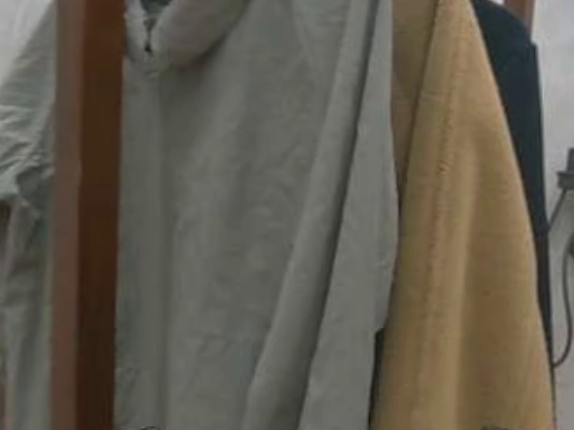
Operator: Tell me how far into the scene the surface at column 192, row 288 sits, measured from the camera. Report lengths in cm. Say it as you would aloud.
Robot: fifty-one centimetres
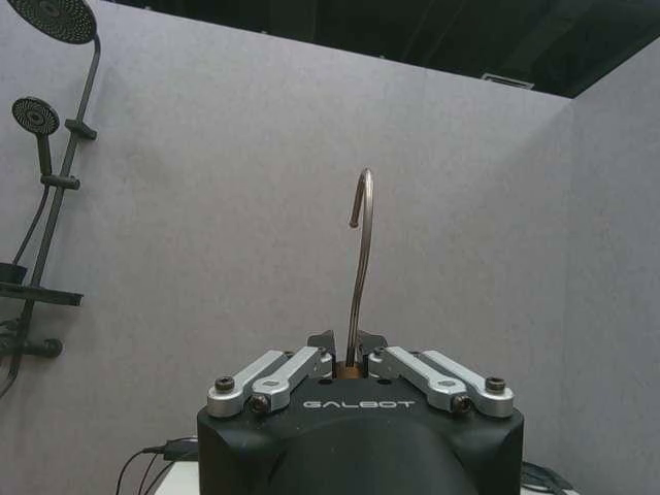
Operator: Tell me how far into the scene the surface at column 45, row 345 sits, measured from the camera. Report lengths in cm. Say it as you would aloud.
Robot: one hundred twenty-five centimetres
